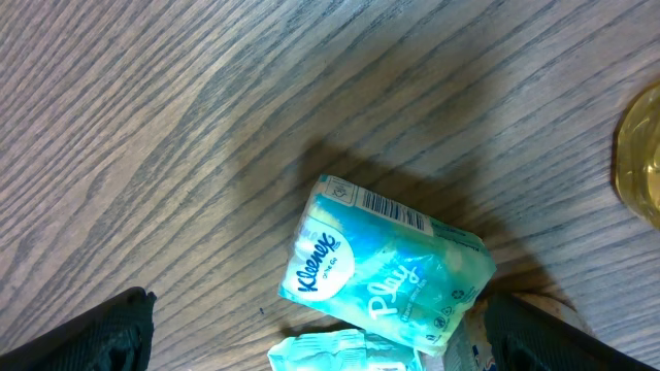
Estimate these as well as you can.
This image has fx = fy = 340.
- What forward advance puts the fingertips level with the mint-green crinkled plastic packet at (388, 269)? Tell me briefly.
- Estimated 3 centimeters.
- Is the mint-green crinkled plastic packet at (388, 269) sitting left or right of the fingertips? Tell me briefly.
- Confirmed: right.
